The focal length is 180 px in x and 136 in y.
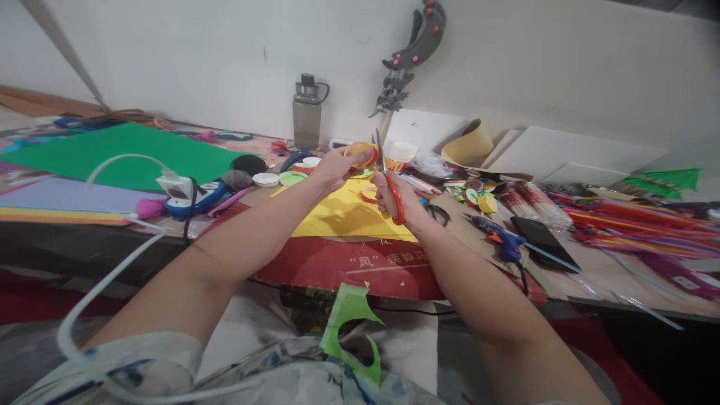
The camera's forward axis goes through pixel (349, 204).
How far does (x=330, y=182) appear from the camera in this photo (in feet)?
0.940

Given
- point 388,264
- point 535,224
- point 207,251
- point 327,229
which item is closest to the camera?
point 207,251

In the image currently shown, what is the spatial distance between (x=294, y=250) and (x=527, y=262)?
429 millimetres

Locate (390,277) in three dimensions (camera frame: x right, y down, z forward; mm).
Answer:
(62, 145, 268)

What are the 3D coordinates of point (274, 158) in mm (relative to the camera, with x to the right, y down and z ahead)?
(-226, -183, 537)

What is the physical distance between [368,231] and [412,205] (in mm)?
108

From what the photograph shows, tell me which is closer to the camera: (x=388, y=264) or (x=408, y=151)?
(x=388, y=264)

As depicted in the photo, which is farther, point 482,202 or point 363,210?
point 482,202

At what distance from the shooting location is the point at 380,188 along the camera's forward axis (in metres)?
0.267

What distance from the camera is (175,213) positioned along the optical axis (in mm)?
306

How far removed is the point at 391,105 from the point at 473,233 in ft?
1.541

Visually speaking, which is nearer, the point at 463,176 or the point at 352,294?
the point at 352,294

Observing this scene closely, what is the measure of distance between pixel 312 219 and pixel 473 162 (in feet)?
2.299

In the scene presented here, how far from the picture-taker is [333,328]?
10.48 inches

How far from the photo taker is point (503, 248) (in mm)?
341

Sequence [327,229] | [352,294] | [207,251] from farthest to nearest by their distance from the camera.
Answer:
[327,229] → [352,294] → [207,251]

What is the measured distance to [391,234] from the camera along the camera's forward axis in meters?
0.336

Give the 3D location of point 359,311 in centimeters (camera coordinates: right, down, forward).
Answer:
(1.5, 20.1, 25.3)

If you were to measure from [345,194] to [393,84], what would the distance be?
0.375 meters

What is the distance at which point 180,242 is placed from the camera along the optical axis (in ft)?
0.904

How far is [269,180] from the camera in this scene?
417mm

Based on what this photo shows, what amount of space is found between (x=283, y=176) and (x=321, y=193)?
19.9 cm

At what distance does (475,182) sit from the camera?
0.531 meters
